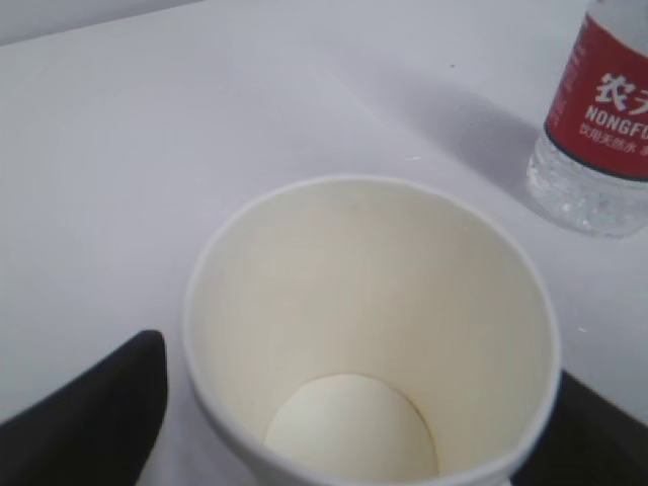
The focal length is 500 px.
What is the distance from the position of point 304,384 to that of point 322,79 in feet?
0.740

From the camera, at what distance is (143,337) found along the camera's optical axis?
0.365 ft

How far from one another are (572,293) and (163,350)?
0.162 metres

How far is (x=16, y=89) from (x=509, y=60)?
0.326 meters

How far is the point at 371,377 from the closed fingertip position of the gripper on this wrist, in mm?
51

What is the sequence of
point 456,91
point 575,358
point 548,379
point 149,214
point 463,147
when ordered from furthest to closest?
1. point 456,91
2. point 463,147
3. point 149,214
4. point 575,358
5. point 548,379

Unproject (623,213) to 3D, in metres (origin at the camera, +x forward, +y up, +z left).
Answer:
(0.212, 0.006, -0.126)

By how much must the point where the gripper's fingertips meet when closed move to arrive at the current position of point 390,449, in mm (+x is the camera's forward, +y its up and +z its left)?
(31, -35, -18)

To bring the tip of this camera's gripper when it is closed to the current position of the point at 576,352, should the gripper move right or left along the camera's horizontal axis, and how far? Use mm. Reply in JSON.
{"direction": "right", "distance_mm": 89}

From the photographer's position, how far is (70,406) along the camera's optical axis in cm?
8.4

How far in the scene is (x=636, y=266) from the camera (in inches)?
8.41

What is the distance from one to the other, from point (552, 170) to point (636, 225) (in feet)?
0.143

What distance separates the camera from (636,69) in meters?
0.172

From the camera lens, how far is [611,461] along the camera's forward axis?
74mm

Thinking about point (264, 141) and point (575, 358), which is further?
point (264, 141)

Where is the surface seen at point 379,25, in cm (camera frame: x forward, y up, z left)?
(39.9, 16.0, -4.4)

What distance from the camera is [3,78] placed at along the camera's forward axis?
1.060ft

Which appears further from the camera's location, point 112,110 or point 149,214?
point 112,110

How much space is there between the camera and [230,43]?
370 millimetres

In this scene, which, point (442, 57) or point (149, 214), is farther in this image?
point (442, 57)

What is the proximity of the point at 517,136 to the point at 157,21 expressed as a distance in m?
0.286

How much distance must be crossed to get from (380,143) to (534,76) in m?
0.136

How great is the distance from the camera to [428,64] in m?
0.350

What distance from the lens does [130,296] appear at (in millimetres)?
197

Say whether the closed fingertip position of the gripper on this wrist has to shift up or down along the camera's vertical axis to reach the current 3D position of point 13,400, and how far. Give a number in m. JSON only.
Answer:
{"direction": "down", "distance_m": 0.025}

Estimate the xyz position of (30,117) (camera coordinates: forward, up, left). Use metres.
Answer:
(0.289, 0.062, 0.168)

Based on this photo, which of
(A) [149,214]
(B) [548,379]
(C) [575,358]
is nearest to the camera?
(B) [548,379]
